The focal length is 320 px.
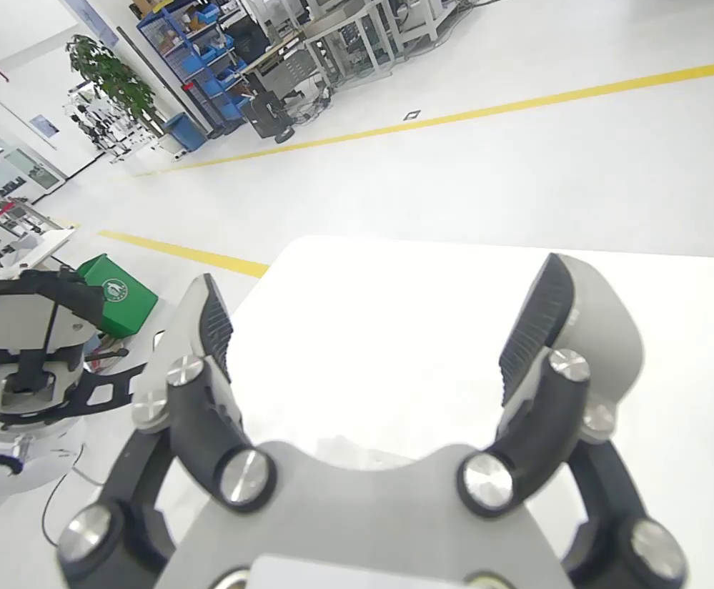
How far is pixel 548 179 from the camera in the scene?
1363 mm

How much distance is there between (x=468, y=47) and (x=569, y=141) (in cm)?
196.0

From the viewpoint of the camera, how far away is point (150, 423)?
0.254 ft

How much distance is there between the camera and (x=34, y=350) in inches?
8.90

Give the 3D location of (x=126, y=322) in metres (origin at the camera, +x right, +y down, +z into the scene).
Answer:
(-1.489, 0.161, 2.165)

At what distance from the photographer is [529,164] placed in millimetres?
1465

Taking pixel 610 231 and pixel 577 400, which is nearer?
pixel 577 400

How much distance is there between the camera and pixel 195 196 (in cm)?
341.5

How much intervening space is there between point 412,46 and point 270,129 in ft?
6.361

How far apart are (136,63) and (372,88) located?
131.69 inches

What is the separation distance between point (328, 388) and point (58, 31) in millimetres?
7736

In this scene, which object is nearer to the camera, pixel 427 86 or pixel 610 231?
pixel 610 231

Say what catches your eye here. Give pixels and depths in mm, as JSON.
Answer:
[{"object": "green bin", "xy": [118, 295], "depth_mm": 2142}]

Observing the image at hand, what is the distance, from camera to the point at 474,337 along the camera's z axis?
0.393 metres

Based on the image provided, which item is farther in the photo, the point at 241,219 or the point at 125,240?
the point at 125,240

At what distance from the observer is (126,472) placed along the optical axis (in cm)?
7.3

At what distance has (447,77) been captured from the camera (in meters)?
2.455

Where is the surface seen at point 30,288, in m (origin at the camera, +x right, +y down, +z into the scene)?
(-0.202, -0.006, 0.207)
